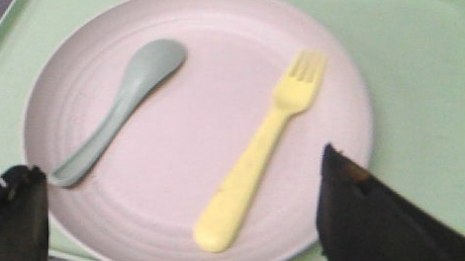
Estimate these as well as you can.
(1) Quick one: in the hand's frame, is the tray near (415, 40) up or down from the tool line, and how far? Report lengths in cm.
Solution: The up/down move of the end effector in its own frame that lines it up with the tray near (415, 40) is 4.0 cm down.
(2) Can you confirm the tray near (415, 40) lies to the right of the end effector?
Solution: Yes.
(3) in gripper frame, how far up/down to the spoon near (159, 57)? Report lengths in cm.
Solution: Shift 5.3 cm down.
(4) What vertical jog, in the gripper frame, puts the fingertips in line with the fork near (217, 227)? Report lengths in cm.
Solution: In the gripper's frame, the vertical correction needed to align with the fork near (217, 227) is 11.9 cm down.
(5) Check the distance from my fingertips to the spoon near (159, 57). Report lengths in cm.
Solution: That's about 25.2 cm.
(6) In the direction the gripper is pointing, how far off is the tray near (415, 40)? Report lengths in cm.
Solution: Around 25.0 cm to go.
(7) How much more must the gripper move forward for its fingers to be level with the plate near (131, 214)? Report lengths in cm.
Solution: About 15.5 cm along the axis.
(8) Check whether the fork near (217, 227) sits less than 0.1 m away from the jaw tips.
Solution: No.
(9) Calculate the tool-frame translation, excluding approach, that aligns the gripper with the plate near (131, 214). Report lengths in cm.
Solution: It's 2.8 cm to the left and 12.5 cm down.
